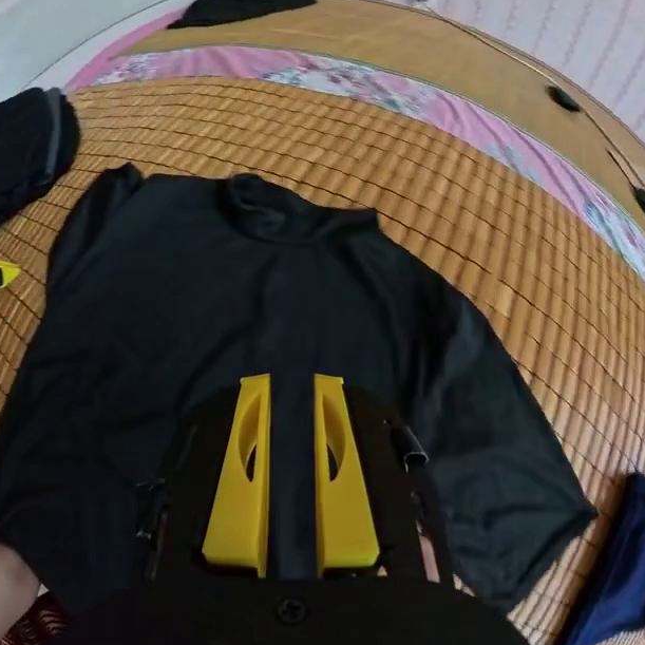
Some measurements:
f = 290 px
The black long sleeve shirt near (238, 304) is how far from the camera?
350 mm

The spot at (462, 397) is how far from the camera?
320 mm

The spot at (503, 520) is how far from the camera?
268 mm

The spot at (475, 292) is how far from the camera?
376 mm

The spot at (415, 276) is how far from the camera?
364 mm

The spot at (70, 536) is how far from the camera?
219 mm

